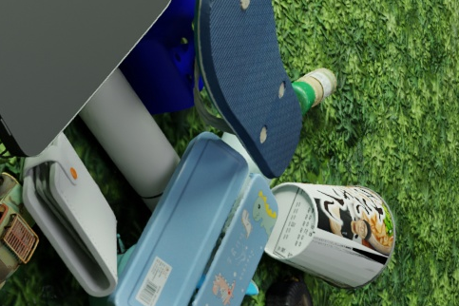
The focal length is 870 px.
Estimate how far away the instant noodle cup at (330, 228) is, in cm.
99.4
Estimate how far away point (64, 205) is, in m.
0.698
